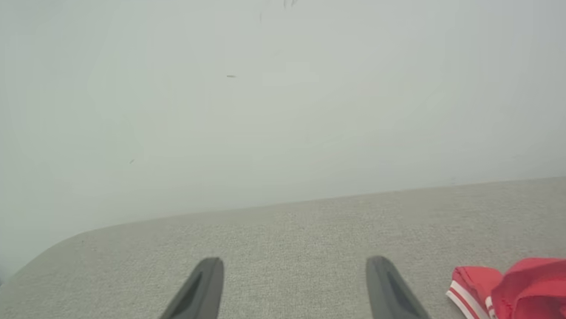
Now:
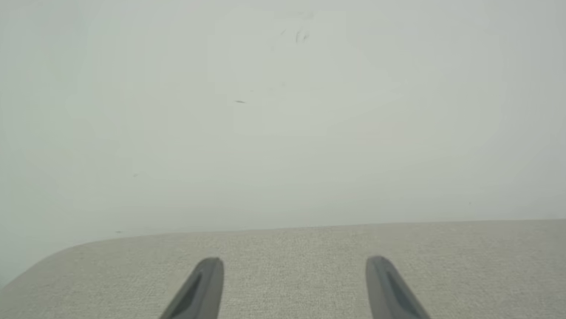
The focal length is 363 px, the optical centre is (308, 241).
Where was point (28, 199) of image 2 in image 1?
[28, 192]
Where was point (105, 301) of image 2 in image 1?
[105, 285]
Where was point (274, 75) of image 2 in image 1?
[263, 44]
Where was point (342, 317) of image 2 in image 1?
[343, 286]
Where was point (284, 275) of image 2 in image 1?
[284, 249]
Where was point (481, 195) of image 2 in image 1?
[486, 157]
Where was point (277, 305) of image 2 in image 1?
[277, 278]
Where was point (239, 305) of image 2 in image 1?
[238, 280]
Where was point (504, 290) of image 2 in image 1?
[511, 249]
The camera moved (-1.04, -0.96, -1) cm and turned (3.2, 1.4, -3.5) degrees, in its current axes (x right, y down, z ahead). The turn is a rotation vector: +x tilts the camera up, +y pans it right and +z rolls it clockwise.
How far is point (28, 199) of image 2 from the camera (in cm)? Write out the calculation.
Same point in image 1: (28, 192)
Lens distortion: too large to triangulate
Estimated depth ≈ 70.2 cm
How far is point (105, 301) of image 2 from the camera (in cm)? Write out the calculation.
Same point in image 1: (105, 285)
Lens distortion: small
Without the rotation = (105, 285) rotated by (-3.2, -1.4, 3.5) degrees = (89, 293)
Disparity in x = 89 − 105 = -16 px
Pixels from centre = 89 − 308 = -219 px
Depth = (focal length × move right − pixels from centre × move ahead) ÷ disparity = (363 × (-1.04) − (-219) × (-1)) ÷ (-16) = (-377.52 − 219) ÷ (-16) = -596.52 ÷ (-16) = 37.3 cm
